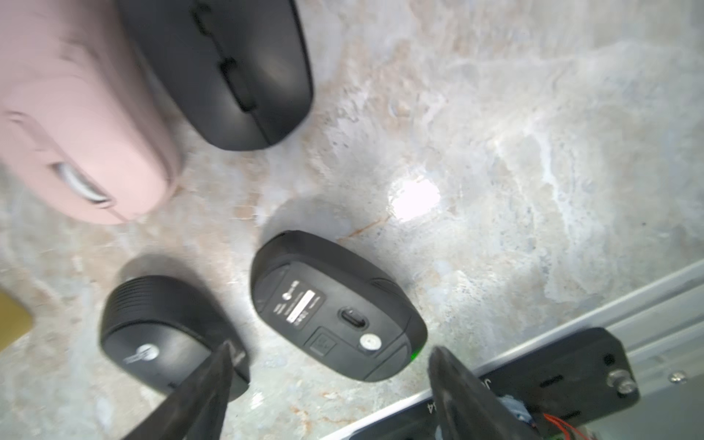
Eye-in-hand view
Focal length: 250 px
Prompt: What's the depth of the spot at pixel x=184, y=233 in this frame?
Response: 138 millimetres

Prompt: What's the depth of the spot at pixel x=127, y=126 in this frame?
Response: 97 millimetres

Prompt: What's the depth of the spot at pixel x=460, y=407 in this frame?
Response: 75 millimetres

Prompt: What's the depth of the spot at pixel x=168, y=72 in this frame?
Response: 92 millimetres

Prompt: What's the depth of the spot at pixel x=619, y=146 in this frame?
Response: 124 millimetres

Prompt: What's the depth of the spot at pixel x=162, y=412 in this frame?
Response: 64 millimetres

